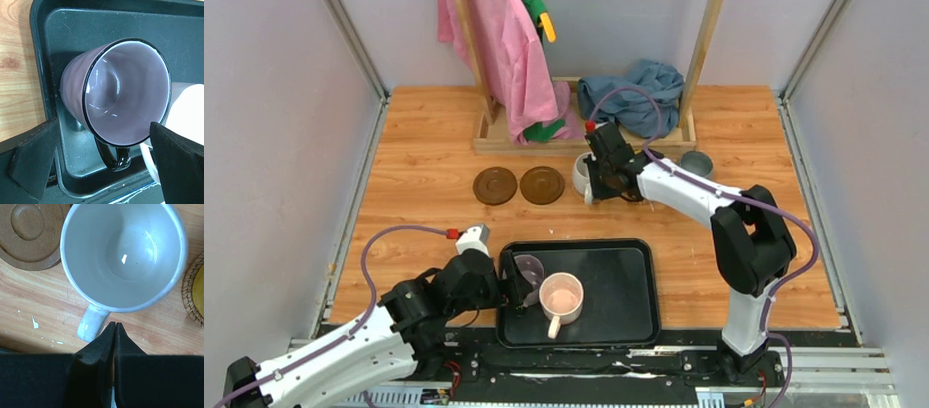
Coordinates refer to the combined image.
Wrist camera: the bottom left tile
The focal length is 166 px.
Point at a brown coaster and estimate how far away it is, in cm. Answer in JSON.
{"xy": [26, 229], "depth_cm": 19.0}
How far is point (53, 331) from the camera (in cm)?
22.7
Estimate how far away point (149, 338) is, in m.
0.21
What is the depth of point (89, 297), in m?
0.11
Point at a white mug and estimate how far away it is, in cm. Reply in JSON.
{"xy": [124, 255], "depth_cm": 18.3}
